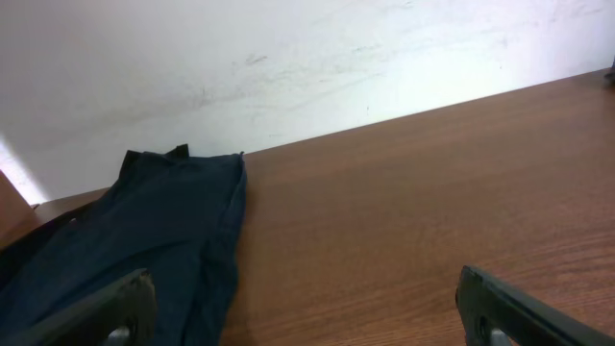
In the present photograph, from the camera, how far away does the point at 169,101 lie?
586 millimetres

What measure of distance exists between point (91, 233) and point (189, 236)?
0.441 feet

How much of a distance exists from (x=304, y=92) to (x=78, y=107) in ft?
1.399

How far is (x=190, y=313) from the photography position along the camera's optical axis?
0.874ft

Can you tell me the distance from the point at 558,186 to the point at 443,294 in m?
0.210

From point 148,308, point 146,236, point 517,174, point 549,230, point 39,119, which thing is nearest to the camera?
point 148,308

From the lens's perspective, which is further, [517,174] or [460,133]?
[460,133]

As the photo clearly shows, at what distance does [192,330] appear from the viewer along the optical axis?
25.8cm

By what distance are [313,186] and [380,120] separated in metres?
0.245

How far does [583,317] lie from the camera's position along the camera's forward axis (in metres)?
0.234

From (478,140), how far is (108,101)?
653 millimetres

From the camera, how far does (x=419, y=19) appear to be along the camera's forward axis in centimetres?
54.6

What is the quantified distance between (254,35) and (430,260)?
0.457 m

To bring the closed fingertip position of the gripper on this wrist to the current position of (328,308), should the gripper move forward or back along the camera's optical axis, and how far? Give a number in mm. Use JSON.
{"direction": "forward", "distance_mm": 194}

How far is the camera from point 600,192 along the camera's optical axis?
1.105 feet

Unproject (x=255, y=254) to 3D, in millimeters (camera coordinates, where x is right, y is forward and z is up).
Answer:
(-64, 375, -97)

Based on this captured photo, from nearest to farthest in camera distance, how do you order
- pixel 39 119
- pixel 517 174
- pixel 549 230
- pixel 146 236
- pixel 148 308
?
1. pixel 148 308
2. pixel 549 230
3. pixel 146 236
4. pixel 517 174
5. pixel 39 119

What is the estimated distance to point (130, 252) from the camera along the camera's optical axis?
1.072 ft

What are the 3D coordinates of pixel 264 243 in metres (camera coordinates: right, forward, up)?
(-0.054, 0.389, -0.087)

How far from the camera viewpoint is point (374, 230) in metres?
0.366

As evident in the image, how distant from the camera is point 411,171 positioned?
45.2 centimetres

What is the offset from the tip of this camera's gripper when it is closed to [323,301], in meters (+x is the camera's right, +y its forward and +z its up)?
(0.015, 0.202, -0.088)

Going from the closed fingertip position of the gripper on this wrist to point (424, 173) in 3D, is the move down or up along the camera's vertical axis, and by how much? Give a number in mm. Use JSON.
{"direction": "up", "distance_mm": 34}

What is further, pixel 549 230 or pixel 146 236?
pixel 146 236

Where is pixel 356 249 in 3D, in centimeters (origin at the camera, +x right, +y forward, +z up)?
(5.4, 34.5, -8.4)

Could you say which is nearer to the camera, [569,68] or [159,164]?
[159,164]

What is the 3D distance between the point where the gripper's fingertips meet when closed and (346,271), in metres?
0.240
